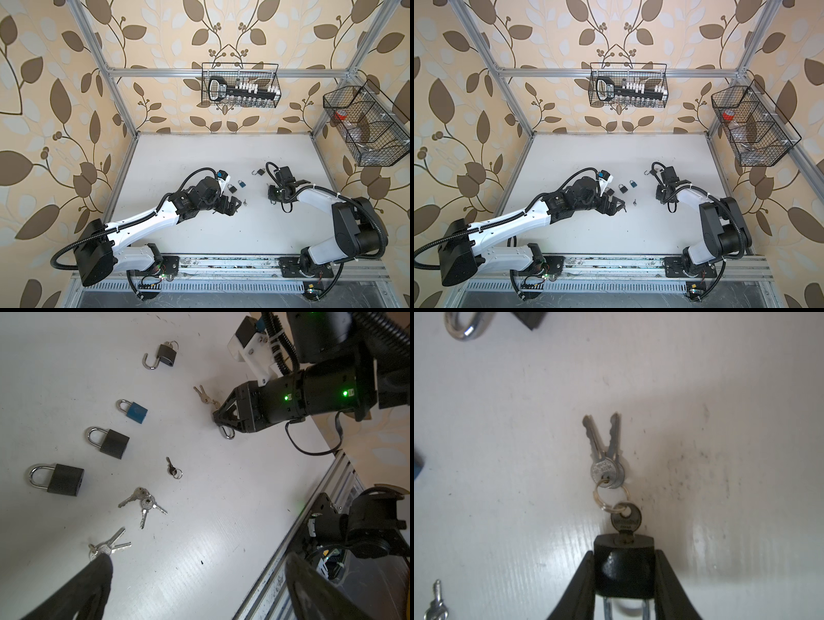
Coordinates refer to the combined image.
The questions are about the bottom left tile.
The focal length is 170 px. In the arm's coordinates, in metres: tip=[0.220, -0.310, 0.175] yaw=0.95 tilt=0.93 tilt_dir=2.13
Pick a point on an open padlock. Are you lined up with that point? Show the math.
Open padlock: at (165, 354)
Spot straight below the gripper: (142, 549)
Gap right in the picture: about 0.003 m
Gap up in the picture: about 0.306 m
Picture right, in the arm's axes = (cos(yaw), sin(yaw)) = (cos(0.95), sin(0.95)) = (0.582, 0.813)
Picture up, in the arm's axes = (-sin(yaw), cos(yaw)) = (-0.813, 0.582)
Move = gap right * picture right + gap up * picture up = 0.003 * (0.582, 0.813) + 0.306 * (-0.813, 0.582) = (-0.247, 0.181) m
Target = tip + move = (0.220, -0.310) + (-0.247, 0.181) = (-0.027, -0.129) m
Length of the move = sqrt((-0.247)^2 + 0.181^2) = 0.306 m
Lined up (within 0.02 m)? 0.306 >= 0.02, so no
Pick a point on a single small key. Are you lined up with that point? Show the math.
Single small key: at (172, 468)
Spot straight below the gripper: (142, 549)
Gap right in the picture: about 0.033 m
Gap up in the picture: about 0.108 m
Picture right, in the arm's axes = (cos(yaw), sin(yaw)) = (cos(0.95), sin(0.95)) = (0.582, 0.813)
Picture up, in the arm's axes = (-sin(yaw), cos(yaw)) = (-0.813, 0.582)
Move = gap right * picture right + gap up * picture up = 0.033 * (0.582, 0.813) + 0.108 * (-0.813, 0.582) = (-0.069, 0.090) m
Target = tip + move = (0.220, -0.310) + (-0.069, 0.090) = (0.151, -0.220) m
Length of the move = sqrt((-0.069)^2 + 0.090^2) = 0.113 m
Lined up (within 0.02 m)? 0.113 >= 0.02, so no
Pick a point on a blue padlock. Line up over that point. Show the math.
Blue padlock: at (136, 412)
Spot straight below the gripper: (142, 549)
Gap right in the picture: about -0.033 m
Gap up in the picture: about 0.180 m
Picture right, in the arm's axes = (cos(yaw), sin(yaw)) = (cos(0.95), sin(0.95)) = (0.582, 0.813)
Picture up, in the arm's axes = (-sin(yaw), cos(yaw)) = (-0.813, 0.582)
Move = gap right * picture right + gap up * picture up = -0.033 * (0.582, 0.813) + 0.180 * (-0.813, 0.582) = (-0.166, 0.078) m
Target = tip + move = (0.220, -0.310) + (-0.166, 0.078) = (0.054, -0.232) m
Length of the move = sqrt((-0.166)^2 + 0.078^2) = 0.183 m
Lined up already (within 0.02 m)? 0.183 >= 0.02, so no
